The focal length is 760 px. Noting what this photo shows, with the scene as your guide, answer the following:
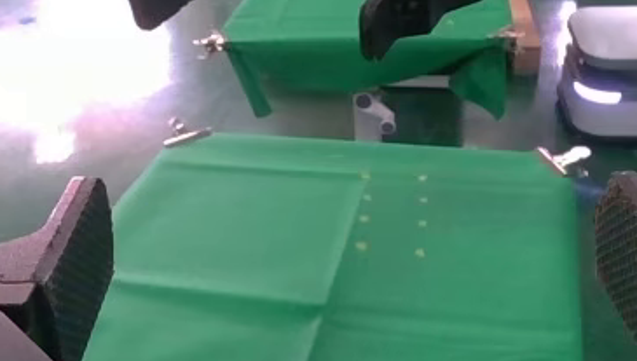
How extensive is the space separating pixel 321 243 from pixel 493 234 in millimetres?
200

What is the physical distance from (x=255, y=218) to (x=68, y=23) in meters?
2.638

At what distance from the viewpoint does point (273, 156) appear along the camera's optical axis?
103.3 cm

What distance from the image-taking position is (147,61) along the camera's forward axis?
2909 mm

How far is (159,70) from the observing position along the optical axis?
2849 millimetres

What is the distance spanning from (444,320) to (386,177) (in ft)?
0.861

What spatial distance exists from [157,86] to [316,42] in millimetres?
1436

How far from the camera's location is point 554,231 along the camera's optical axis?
900mm

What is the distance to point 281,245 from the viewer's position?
2.859ft

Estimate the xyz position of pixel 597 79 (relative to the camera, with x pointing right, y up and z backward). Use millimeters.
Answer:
(743, 271, -2029)

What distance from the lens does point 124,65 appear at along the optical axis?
288.8cm

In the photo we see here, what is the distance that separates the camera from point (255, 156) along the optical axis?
1.034 metres

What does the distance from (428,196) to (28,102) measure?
205.0 centimetres

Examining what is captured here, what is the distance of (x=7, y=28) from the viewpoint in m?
3.184

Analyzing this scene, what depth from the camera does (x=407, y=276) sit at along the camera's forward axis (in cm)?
83.4

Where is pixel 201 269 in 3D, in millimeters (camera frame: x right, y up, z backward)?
(-128, -97, -833)

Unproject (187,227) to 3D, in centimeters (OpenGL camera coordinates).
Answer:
(-15.5, -5.5, -89.6)

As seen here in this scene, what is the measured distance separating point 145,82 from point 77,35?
0.577 metres
